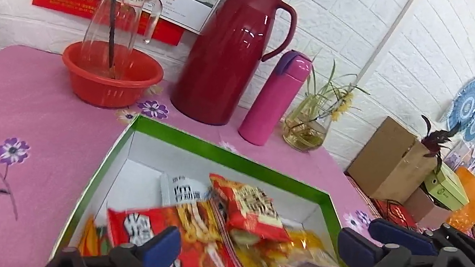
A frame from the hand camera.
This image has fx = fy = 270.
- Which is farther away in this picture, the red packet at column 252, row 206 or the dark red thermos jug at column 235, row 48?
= dark red thermos jug
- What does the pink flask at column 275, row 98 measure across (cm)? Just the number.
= 6.2
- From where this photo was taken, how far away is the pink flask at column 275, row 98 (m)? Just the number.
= 0.488
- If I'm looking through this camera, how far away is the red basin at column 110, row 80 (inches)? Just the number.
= 12.6
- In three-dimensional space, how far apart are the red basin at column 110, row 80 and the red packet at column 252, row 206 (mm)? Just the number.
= 266
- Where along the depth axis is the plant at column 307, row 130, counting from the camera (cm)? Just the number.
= 60.1
